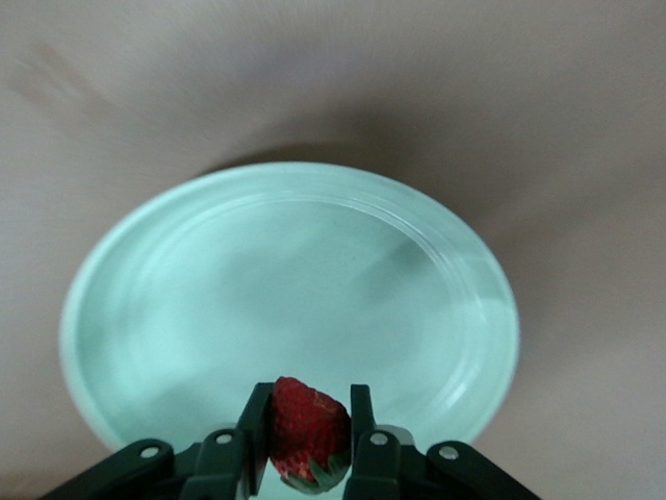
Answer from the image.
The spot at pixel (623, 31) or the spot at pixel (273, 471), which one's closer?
The spot at pixel (623, 31).

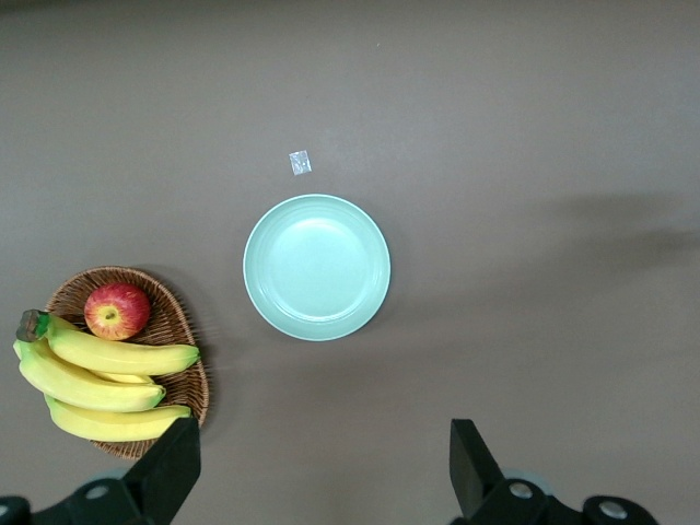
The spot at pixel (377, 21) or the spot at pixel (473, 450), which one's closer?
The spot at pixel (473, 450).

